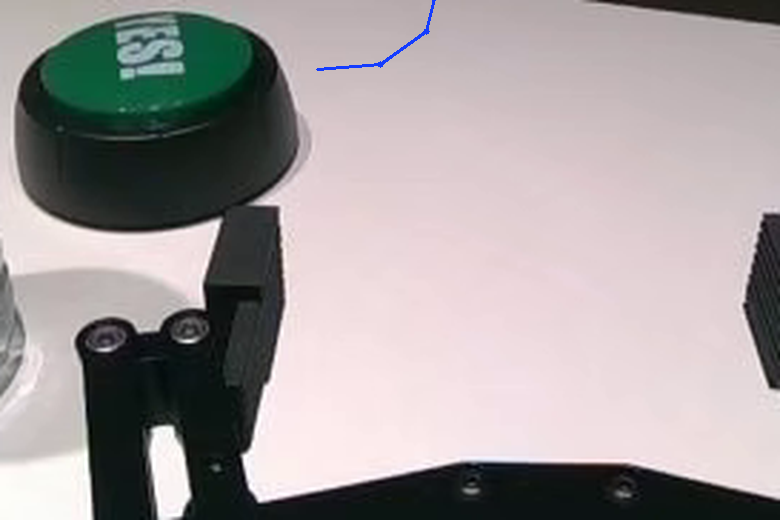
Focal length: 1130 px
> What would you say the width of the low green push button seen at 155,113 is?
8.3cm
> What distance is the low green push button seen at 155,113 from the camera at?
32.1cm
